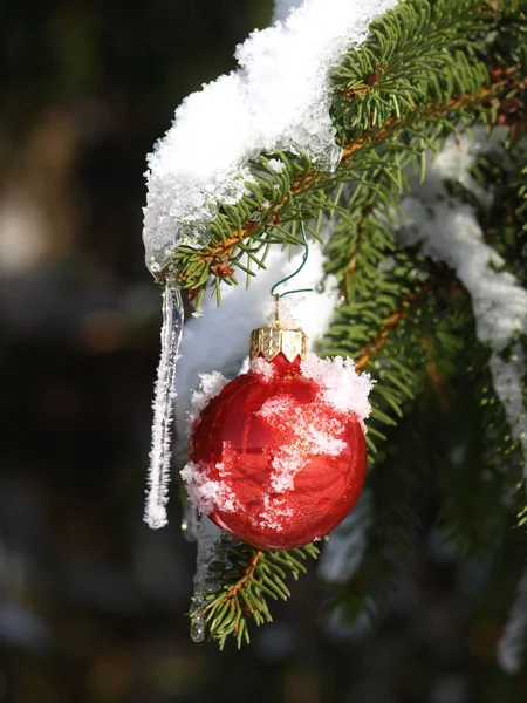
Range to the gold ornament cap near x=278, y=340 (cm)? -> roughly 34.4 cm
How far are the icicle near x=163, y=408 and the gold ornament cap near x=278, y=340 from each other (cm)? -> roughly 4.0 cm
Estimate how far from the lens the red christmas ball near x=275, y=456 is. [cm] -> roughly 32.5 cm
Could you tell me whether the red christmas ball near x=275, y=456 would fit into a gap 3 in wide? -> yes
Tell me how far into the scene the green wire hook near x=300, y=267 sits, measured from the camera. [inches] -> roughly 13.9 in
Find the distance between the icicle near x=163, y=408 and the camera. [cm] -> roughly 33.0 cm
